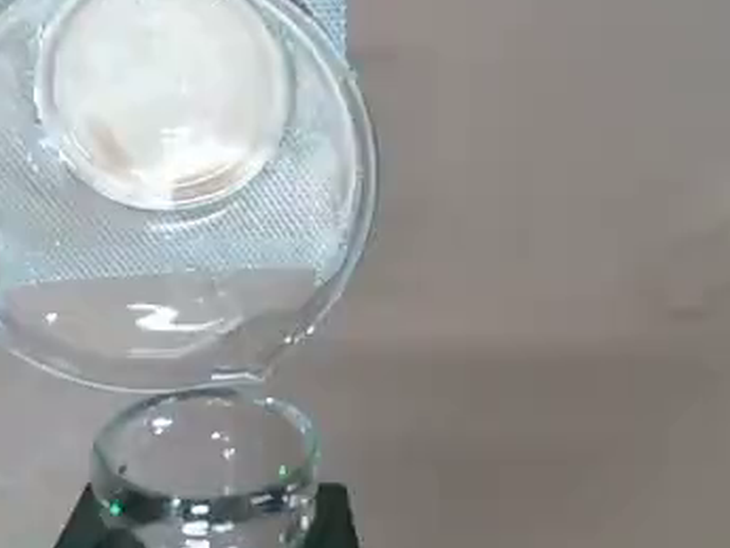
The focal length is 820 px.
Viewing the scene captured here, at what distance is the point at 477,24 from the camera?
0.41 meters

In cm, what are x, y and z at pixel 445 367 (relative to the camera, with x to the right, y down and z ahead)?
(4.4, 5.3, 48.0)

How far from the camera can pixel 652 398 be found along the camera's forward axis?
515mm

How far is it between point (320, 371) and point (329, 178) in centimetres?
20.1

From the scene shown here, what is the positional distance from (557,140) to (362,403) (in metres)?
0.18

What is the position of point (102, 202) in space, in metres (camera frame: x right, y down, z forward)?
(-0.090, -0.025, 0.271)

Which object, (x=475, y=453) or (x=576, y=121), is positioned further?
(x=475, y=453)

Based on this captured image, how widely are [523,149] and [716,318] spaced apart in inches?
6.40

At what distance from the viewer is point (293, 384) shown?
467 millimetres

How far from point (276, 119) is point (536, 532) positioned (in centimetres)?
37.0

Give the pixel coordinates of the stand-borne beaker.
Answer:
[140,280]

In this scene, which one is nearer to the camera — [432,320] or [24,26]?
[24,26]

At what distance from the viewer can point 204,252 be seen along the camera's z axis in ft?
0.94

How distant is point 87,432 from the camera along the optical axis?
0.45m

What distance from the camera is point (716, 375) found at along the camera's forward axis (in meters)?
0.52

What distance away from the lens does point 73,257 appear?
0.28 m

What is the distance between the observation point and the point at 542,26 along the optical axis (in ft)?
1.35

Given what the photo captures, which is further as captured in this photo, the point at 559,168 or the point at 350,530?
the point at 559,168
